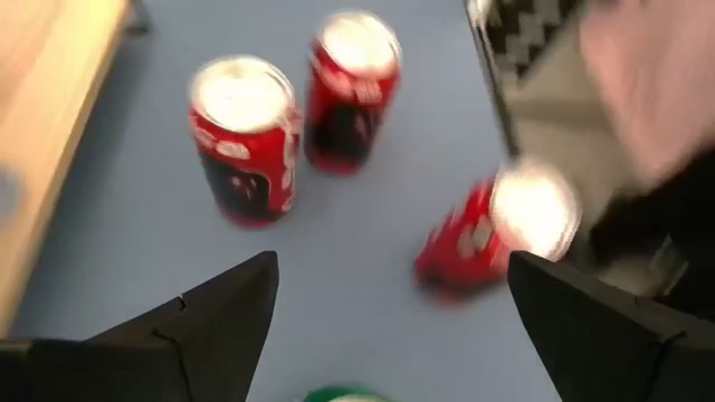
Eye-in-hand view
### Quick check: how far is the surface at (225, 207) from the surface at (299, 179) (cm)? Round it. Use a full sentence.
From the surface at (225, 207) to the surface at (299, 179) it is 8 cm.

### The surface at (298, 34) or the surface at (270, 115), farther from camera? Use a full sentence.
As for the surface at (298, 34) and the surface at (270, 115), the farther away is the surface at (298, 34).

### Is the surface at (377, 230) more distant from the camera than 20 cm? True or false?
true

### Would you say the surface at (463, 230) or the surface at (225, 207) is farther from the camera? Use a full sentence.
Of the surface at (463, 230) and the surface at (225, 207), the more remote from the camera is the surface at (225, 207).

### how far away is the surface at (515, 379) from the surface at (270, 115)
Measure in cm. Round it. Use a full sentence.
The segment joining the surface at (270, 115) and the surface at (515, 379) has a length of 27 cm.

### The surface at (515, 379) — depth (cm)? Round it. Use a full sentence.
Measured from the camera, the surface at (515, 379) is 29 cm away.

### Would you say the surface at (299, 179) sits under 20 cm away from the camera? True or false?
false

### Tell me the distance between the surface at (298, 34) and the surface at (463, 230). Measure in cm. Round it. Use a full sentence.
Going straight from the surface at (298, 34) to the surface at (463, 230) covers 31 cm.

